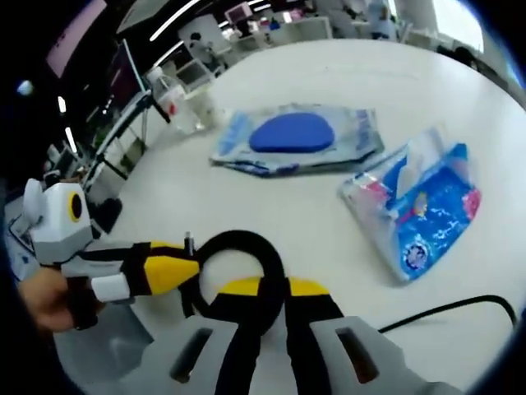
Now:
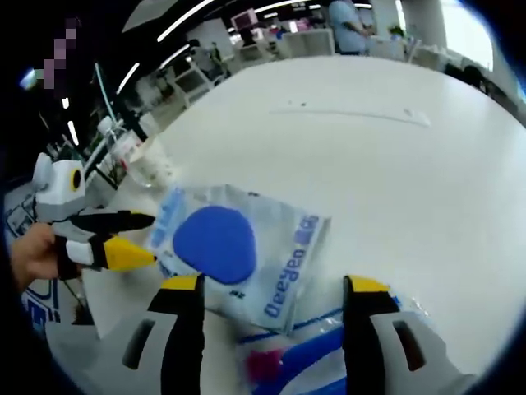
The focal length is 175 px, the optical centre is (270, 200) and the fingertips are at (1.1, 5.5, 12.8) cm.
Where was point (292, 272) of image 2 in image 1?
[365, 127]
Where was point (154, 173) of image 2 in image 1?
[211, 108]
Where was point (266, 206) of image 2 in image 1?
[330, 108]
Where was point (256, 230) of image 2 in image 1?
[328, 119]
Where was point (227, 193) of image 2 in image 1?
[293, 107]
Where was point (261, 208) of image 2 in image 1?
[326, 110]
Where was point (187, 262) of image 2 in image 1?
[269, 150]
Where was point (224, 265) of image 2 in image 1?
[308, 140]
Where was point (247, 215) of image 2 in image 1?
[318, 113]
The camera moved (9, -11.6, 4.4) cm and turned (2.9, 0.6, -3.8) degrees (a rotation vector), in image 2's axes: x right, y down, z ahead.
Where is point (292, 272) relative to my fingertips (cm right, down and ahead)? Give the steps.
Match in image 1: (365, 127)
Lens distortion: too large to triangulate
Depth: about 11.8 cm
Right of the camera: about 1.6 cm
Down from the camera: about 5.1 cm
Offset = (right, down, depth) - fingertips = (1.6, 5.1, 11.8) - (1.1, 5.5, 12.8) = (0.5, -0.4, -1.0) cm
Between the fingers? yes
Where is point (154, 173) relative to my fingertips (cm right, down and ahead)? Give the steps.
Match in image 1: (211, 108)
Lens distortion: too large to triangulate
Depth: about 23.6 cm
Right of the camera: about -18.9 cm
Down from the camera: about -4.5 cm
Offset = (right, down, depth) - fingertips = (-18.9, -4.5, 23.6) - (1.1, 5.5, 12.8) = (-20.0, -10.0, 10.8) cm
Between the fingers? no
